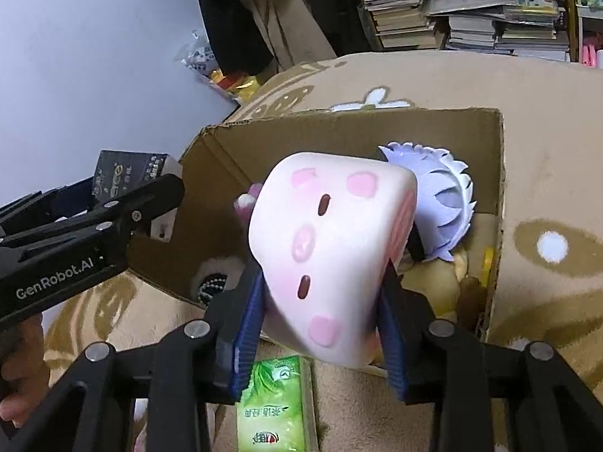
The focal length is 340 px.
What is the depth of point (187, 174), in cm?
27.8
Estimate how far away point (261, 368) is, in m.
0.21
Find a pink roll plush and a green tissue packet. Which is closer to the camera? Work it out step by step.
Pink roll plush: pixel (331, 258), depth ≈ 9.7 cm
Green tissue packet: pixel (276, 406), depth ≈ 18.9 cm
Depths: 9.7 < 18.9
Closer to the camera: pink roll plush
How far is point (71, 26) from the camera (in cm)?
84.3
